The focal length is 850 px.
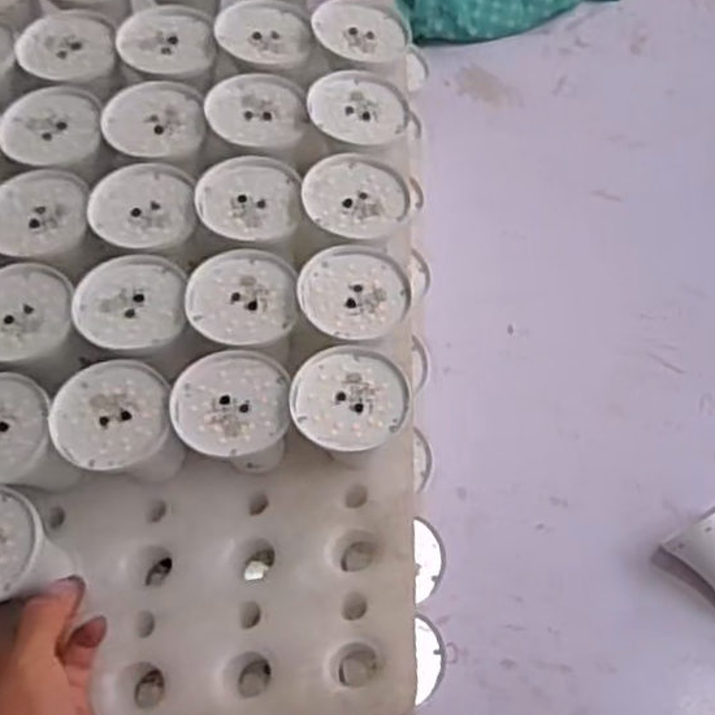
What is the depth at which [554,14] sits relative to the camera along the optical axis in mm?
875

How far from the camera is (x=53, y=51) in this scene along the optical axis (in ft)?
2.20

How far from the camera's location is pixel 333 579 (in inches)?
20.03

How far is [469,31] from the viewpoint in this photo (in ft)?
2.86

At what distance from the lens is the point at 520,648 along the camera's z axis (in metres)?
0.59

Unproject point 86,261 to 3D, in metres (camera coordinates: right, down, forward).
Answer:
(-0.153, -0.052, 0.577)

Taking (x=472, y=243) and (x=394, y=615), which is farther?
(x=472, y=243)

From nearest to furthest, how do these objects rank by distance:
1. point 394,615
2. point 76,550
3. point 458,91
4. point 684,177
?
1. point 394,615
2. point 76,550
3. point 684,177
4. point 458,91

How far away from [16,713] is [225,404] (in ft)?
0.60

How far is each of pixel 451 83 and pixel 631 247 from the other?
24.5 cm

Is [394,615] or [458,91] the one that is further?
[458,91]

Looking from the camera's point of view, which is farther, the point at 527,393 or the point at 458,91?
the point at 458,91

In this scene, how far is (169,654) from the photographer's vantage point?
0.51m

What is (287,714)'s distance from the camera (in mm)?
480

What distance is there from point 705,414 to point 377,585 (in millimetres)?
320

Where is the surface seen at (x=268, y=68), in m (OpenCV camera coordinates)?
(-0.051, -0.191, 0.642)

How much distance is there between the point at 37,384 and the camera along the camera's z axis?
54.2 centimetres

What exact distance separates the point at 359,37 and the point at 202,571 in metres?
0.38

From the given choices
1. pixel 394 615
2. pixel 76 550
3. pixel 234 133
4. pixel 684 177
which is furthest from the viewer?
pixel 684 177

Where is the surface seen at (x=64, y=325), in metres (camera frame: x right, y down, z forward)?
(-0.161, -0.013, 0.554)

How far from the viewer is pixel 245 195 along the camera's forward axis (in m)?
0.58

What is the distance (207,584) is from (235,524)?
38mm

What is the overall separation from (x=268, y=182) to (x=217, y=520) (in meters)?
0.21
